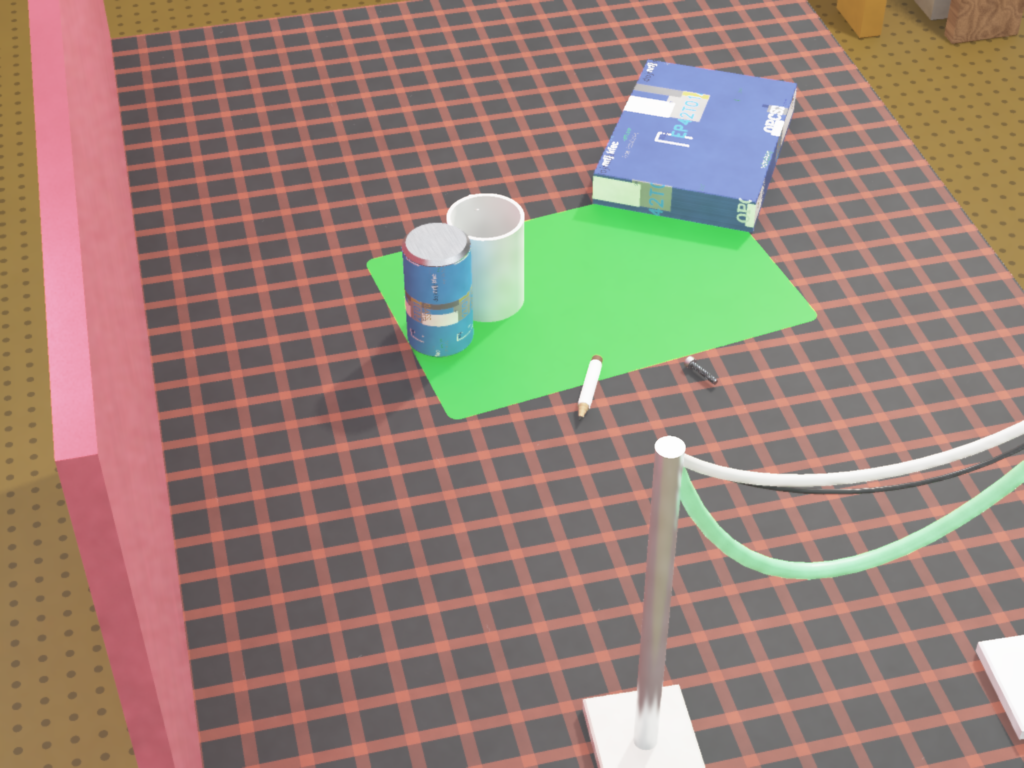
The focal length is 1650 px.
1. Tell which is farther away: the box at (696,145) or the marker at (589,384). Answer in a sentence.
Comparing the box at (696,145) with the marker at (589,384), the object at greater depth is the box.
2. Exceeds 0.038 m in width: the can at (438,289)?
yep
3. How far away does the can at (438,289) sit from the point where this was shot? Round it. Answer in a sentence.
The can at (438,289) has a depth from the camera of 1.6 m.
